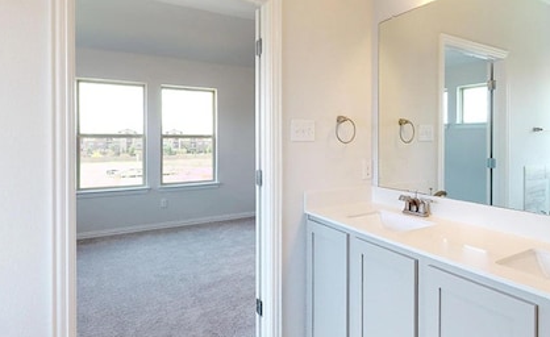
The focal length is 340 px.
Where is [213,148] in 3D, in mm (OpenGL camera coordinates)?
(-939, 354, -5727)

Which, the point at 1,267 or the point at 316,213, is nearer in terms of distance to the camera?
the point at 1,267

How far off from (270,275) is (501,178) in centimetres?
131

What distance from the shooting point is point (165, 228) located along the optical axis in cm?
537

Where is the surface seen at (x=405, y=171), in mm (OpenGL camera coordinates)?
(825, -19, -2016)

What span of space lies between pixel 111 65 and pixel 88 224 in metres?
2.15

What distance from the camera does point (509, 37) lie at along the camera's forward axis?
1436 mm

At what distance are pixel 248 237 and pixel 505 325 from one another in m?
3.98

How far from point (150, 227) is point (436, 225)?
14.9ft

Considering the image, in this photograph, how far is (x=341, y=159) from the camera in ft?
6.92

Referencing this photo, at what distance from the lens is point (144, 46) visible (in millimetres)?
4716

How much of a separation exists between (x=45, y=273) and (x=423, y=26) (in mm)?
2150

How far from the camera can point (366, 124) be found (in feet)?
7.10

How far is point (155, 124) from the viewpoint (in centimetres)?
523

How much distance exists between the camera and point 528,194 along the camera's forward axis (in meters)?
1.38

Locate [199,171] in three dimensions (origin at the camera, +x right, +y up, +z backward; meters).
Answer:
(-1.15, -0.03, -5.68)

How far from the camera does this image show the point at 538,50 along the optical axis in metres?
1.34

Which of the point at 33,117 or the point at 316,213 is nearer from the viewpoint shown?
the point at 33,117

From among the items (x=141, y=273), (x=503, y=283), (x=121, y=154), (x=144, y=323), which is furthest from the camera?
(x=121, y=154)

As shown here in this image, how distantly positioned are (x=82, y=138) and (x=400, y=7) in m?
4.52

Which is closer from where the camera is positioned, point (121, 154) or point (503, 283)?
point (503, 283)

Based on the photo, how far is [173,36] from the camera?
4.45 metres

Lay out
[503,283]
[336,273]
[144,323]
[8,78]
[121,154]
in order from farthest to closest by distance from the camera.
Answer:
[121,154]
[144,323]
[336,273]
[8,78]
[503,283]
